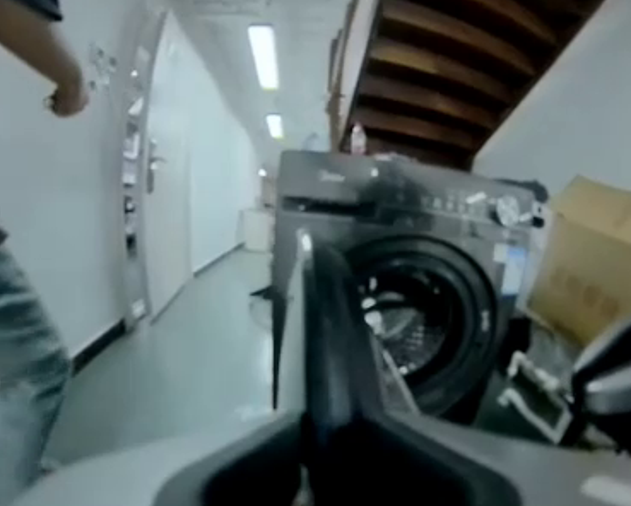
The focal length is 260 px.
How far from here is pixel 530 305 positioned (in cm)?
92.9

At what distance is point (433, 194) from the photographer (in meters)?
0.481

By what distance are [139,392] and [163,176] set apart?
1367 millimetres

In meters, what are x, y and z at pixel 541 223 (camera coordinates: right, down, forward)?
(1.316, -0.215, 1.215)

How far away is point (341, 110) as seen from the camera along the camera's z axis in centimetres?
200.6

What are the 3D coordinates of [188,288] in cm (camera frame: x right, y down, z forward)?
(-117.5, 30.4, 225.3)

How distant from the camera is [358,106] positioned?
187.2cm

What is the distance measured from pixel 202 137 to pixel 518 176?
2.820 metres

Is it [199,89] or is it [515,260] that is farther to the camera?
[199,89]

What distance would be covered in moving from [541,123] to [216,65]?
9.877 ft

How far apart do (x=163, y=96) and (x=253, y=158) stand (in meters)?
3.245

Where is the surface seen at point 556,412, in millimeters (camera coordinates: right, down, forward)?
(1203, 763, 822)

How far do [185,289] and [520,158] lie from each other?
303.1cm

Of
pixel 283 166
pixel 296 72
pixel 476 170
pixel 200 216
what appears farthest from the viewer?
pixel 296 72

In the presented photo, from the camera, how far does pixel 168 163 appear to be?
1694mm

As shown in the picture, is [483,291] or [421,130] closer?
[483,291]

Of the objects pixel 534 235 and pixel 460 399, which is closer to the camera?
pixel 460 399

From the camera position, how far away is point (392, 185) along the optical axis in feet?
1.584

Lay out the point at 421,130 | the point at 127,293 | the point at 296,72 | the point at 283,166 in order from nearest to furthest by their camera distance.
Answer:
the point at 283,166
the point at 127,293
the point at 421,130
the point at 296,72

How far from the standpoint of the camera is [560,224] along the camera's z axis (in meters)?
0.769

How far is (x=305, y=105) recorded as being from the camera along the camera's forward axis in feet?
12.208

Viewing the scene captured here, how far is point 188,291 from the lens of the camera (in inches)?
85.77

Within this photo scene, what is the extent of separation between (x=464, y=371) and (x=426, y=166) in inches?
20.16
